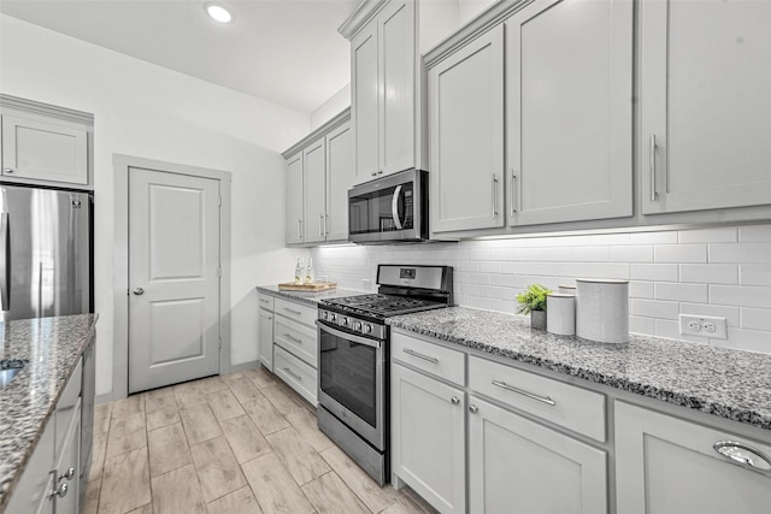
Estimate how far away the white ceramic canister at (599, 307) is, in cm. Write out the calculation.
Opposite edges: (603, 279), (603, 343)
Actual size ≈ 25.5 cm
Size in pixels = 343 - 279 = 64 px
Focal length ≈ 330 px
Depth = focal length × actual size / size in pixels = 330 × 25.5 / 64 = 131.5 cm
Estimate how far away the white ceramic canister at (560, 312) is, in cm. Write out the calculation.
Opposite edges: (560, 293), (560, 336)
Actual size ≈ 18.5 cm
Size in pixels = 336 - 293 = 43 px
Depth = focal length × actual size / size in pixels = 330 × 18.5 / 43 = 142.0 cm
